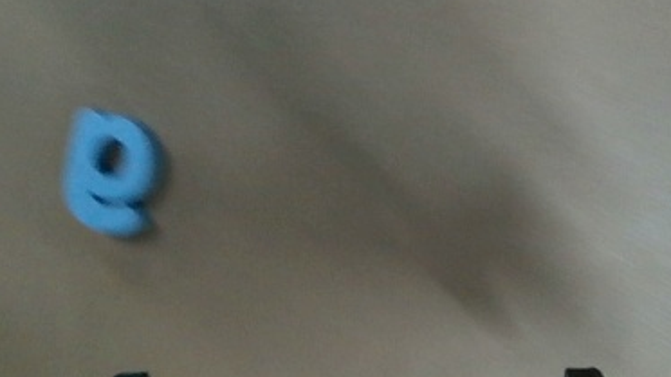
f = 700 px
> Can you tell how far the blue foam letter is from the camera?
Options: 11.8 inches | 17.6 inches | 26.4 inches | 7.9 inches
7.9 inches
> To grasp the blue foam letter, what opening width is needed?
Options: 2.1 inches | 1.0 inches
1.0 inches
